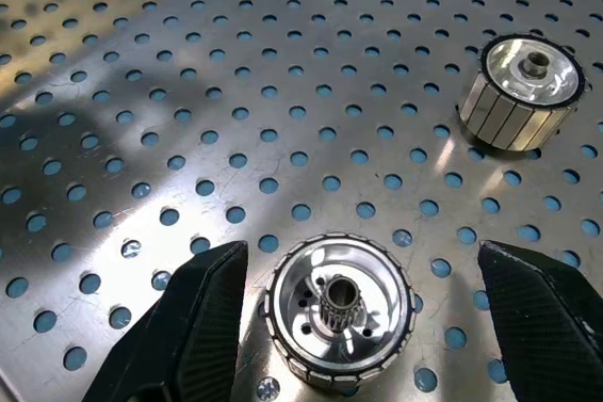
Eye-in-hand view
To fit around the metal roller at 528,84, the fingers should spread 3.1 cm.
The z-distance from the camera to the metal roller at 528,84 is 13.7 cm.
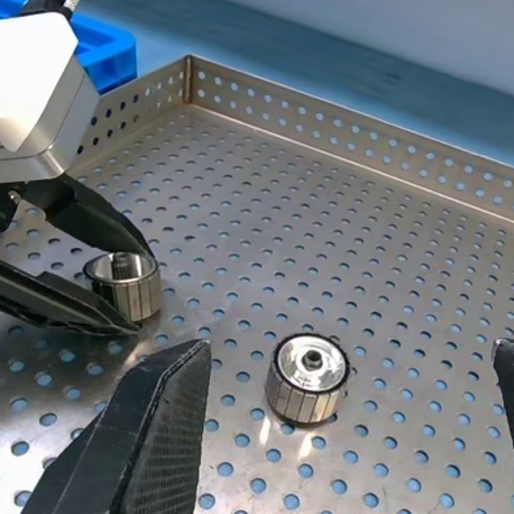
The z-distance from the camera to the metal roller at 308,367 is 22.4 cm.
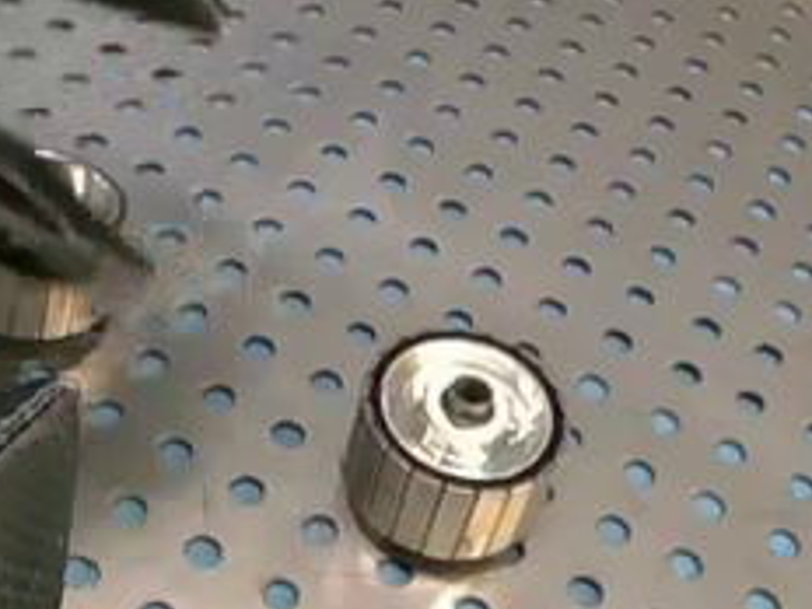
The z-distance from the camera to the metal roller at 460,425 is 23.3 cm.
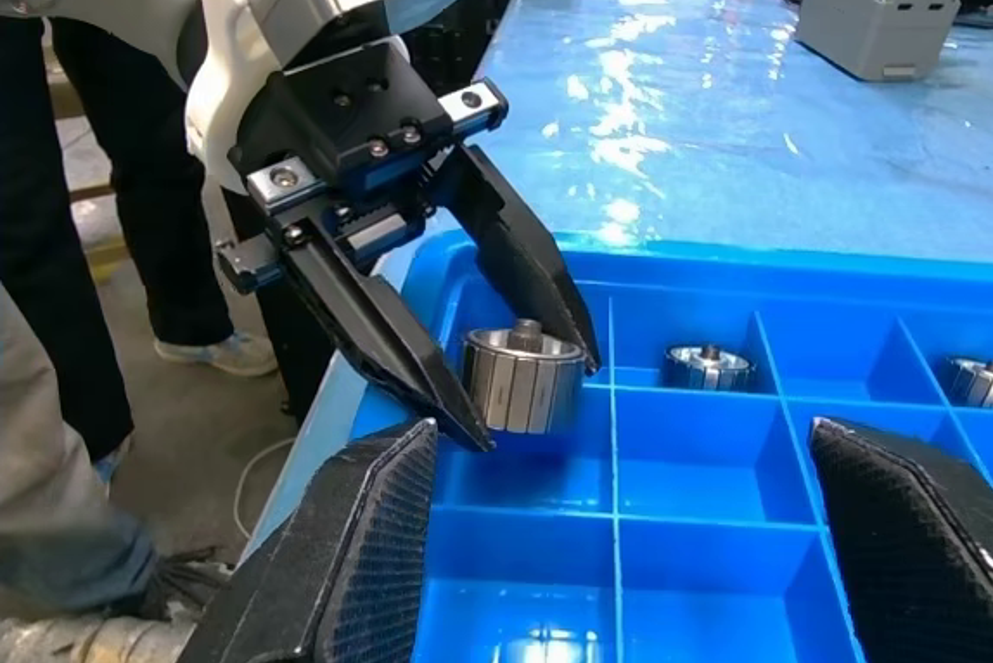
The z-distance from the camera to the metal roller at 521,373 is 18.4 cm.
